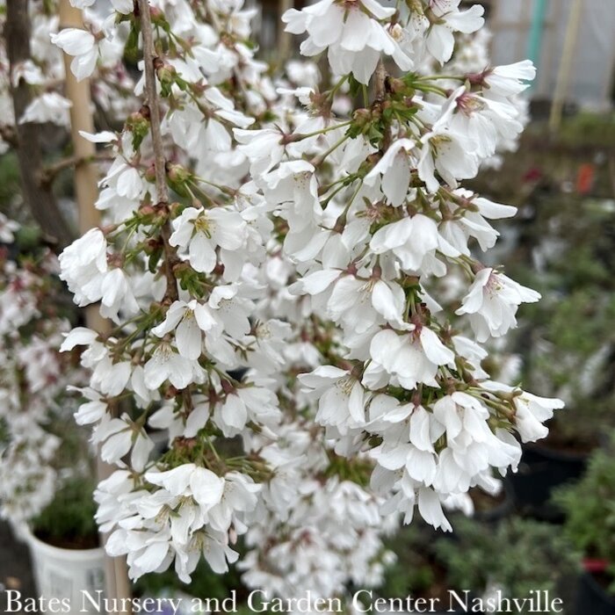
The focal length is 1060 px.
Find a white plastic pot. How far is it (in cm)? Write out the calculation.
Pixel: (66, 572)
Endpoints: (19, 532), (101, 595)
Size in pixels = sqrt((101 - 19)^2 + (595 - 532)^2) = 103 px
Real size: about 25.3 cm
Depth = focal length * real size / size in pixels = 1060 * 25.3 / 103 = 260.4 cm
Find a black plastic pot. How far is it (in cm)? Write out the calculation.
Pixel: (544, 480)
Endpoints: (522, 512), (563, 452)
Size in pixels = sqrt((563 - 522)^2 + (512 - 452)^2) = 73 px
Real size: about 23.7 cm
Depth = focal length * real size / size in pixels = 1060 * 23.7 / 73 = 344.1 cm
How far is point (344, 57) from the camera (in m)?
1.42
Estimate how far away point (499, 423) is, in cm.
148.6
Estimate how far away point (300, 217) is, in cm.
147.8
